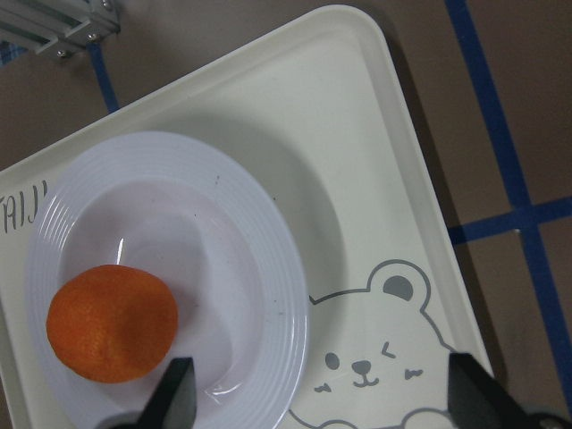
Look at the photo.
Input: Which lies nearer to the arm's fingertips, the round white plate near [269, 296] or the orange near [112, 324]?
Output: the round white plate
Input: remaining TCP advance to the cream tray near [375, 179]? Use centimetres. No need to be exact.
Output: around 9 cm
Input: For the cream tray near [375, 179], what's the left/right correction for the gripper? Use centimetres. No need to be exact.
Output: 4 cm to the right
